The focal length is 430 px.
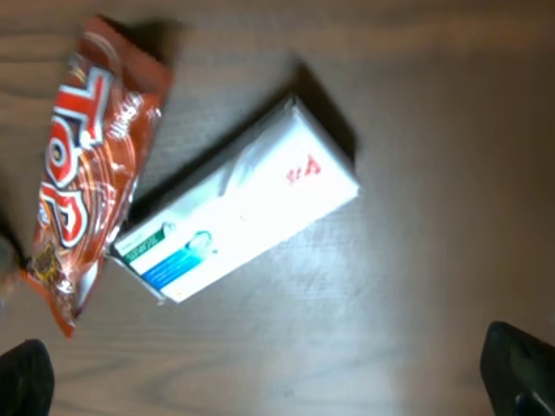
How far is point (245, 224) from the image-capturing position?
206mm

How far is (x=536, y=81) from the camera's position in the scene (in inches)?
7.42

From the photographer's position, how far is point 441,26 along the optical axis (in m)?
0.179

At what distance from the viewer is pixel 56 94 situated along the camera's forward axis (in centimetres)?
20.3

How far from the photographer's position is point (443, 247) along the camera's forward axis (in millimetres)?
236

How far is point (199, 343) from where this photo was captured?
11.44 inches

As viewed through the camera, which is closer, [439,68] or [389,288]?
[439,68]

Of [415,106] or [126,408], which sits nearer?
[415,106]

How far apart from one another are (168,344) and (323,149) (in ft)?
0.616

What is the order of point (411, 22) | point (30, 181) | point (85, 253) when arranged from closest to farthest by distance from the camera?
point (411, 22)
point (85, 253)
point (30, 181)

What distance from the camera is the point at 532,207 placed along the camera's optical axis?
0.220 m

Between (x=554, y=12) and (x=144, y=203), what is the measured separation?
8.14 inches

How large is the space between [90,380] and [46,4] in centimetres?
26.8

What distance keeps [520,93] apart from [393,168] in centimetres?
6.2

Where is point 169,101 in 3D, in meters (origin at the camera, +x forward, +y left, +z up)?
(0.202, 0.052, 0.051)

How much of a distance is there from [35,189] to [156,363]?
0.152 m

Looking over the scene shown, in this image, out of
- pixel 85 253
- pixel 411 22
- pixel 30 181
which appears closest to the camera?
pixel 411 22

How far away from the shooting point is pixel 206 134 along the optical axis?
0.687ft

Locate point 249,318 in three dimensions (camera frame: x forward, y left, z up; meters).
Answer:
(0.274, 0.019, -0.072)

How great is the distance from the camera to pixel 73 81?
0.170m

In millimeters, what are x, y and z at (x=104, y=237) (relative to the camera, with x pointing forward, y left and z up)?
(206, 86, -15)

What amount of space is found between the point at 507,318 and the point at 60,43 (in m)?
0.285

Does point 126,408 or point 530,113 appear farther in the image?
point 126,408
